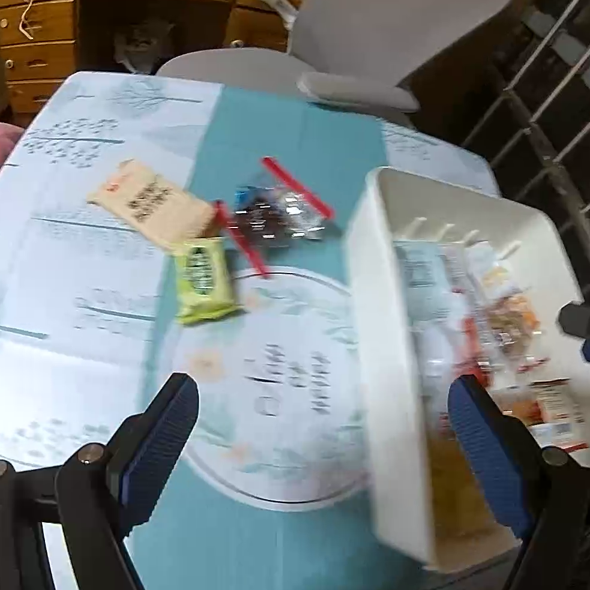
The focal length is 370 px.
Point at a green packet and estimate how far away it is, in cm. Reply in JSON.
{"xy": [206, 295], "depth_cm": 28.2}
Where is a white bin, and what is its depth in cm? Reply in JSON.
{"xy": [396, 198], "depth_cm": 34.9}
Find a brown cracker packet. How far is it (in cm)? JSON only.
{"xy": [142, 198], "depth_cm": 30.8}
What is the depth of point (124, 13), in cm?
104.1
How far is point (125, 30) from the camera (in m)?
1.09
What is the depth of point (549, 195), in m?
0.57
